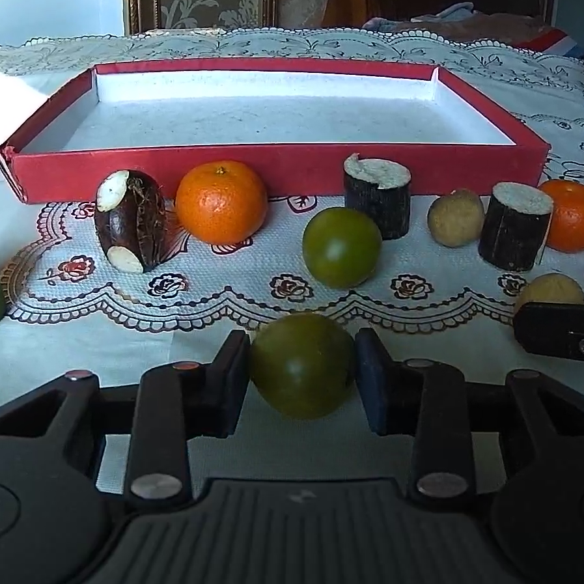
### Which way, left or right, should the orange fruit at 221,200 be dragged across the image to reach the green fruit at 340,237?
right

### Is the green fruit at 340,237 too wide to fit between gripper fingers opened all the way to 2 cm? Return a boolean.
True

### Compared with 7 cm, is the orange fruit at 221,200 narrower? Return a boolean.
True

